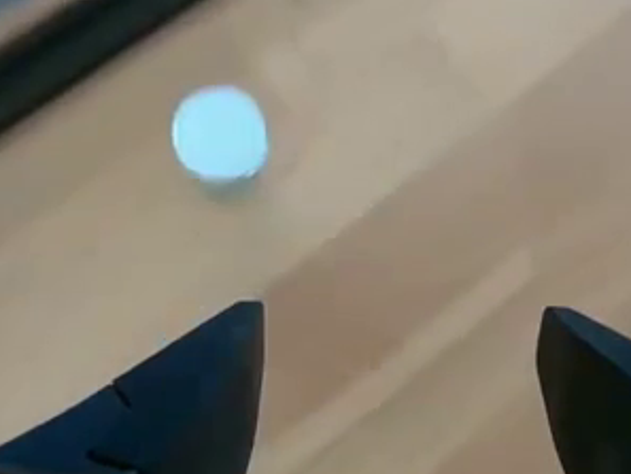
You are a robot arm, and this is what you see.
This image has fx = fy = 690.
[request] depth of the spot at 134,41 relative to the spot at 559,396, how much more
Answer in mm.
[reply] The spot at 134,41 is 162 mm farther back.
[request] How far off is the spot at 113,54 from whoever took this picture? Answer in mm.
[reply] Close to 256 mm.
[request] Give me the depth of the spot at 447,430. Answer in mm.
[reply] Roughly 265 mm.
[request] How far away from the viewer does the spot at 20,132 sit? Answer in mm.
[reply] That's 252 mm.
